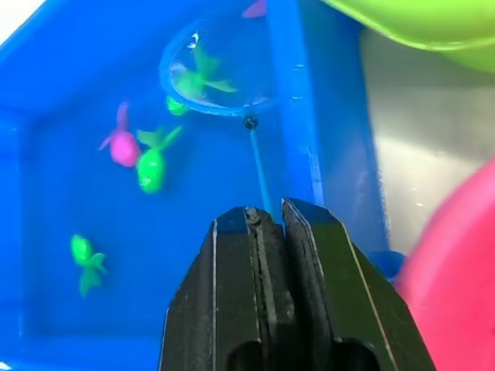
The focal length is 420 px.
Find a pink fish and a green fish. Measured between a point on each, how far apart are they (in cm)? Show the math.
Pink fish: pixel (124, 148), depth ≈ 24.2 cm
Green fish: pixel (150, 166), depth ≈ 22.5 cm
Offset in the image plane ≈ 2.3 cm
Depth offset = 24.2 - 22.5 = 1.7 cm
Straight-line distance = √(offset in the image plane² + depth offset²) = √(2.3² + 1.7²) = 2.9 cm
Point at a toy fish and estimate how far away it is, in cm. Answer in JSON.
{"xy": [193, 81], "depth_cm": 20.4}
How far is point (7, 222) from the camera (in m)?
0.318
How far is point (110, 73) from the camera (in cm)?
25.8
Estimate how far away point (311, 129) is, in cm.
12.0
